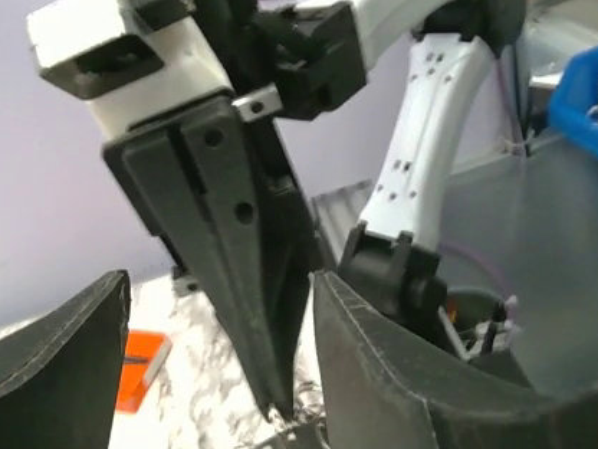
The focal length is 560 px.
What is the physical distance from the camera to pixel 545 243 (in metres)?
0.68

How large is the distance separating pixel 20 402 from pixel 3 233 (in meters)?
0.81

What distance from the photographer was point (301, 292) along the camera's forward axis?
0.26 m

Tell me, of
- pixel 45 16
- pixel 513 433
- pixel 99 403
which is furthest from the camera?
pixel 45 16

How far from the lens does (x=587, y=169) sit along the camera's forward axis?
761mm

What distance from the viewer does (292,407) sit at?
0.720 ft

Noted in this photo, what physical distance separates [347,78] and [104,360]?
276mm

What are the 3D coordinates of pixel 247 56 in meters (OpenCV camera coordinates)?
(-0.029, -0.094, 0.314)

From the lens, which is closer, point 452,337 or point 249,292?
point 249,292

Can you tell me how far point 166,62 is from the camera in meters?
0.22

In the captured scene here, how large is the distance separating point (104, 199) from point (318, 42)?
1.744 feet

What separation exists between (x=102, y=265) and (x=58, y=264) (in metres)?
0.07

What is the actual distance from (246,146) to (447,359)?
14.9 centimetres

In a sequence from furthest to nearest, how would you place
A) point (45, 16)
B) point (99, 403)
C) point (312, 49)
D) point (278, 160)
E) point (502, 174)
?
point (502, 174) > point (312, 49) > point (278, 160) > point (45, 16) > point (99, 403)

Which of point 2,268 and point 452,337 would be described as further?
point 2,268

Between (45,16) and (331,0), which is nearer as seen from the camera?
(45,16)

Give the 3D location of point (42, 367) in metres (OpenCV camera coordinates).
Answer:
(-0.039, 0.022, 0.083)

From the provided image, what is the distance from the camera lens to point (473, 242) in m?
0.71

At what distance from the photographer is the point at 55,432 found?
0.09 meters

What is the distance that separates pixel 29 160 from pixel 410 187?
1.684 feet

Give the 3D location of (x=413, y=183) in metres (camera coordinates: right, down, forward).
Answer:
(0.100, -0.037, 0.511)

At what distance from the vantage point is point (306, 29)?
1.130 ft

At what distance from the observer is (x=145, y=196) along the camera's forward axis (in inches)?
8.93
